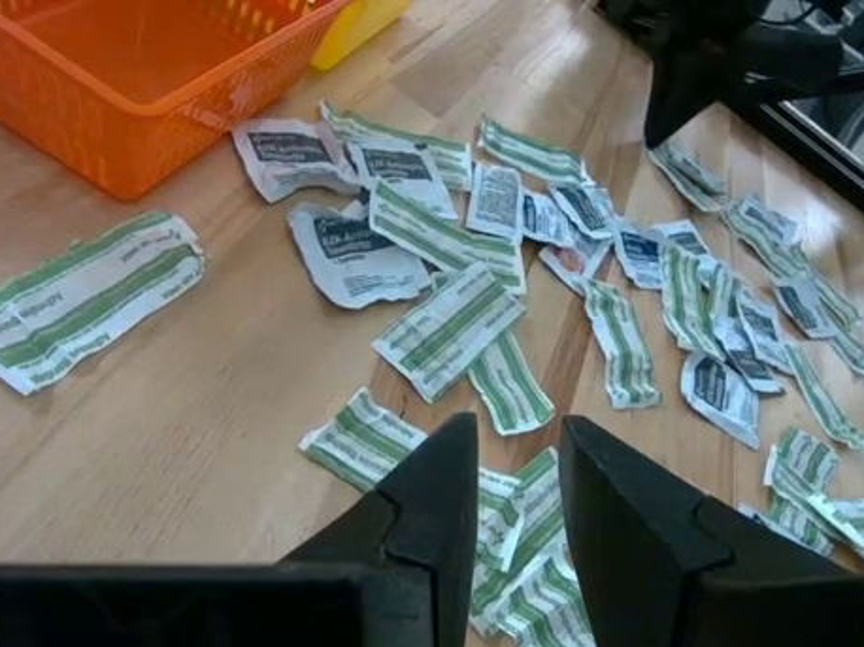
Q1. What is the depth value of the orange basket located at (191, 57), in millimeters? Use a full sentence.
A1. Along the camera's viewing axis, the orange basket located at (191, 57) is 295 millimetres out.

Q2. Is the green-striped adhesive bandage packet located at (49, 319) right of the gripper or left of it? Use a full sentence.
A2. The lateral correction needed for the green-striped adhesive bandage packet located at (49, 319) is to the left.

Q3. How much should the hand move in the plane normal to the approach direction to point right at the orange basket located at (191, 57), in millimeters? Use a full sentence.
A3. To center the orange basket located at (191, 57) on the tool axis, the gripper moves 143 millimetres left and 86 millimetres up.

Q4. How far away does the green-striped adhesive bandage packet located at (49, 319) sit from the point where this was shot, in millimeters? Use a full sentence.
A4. The depth at the green-striped adhesive bandage packet located at (49, 319) is 197 millimetres.

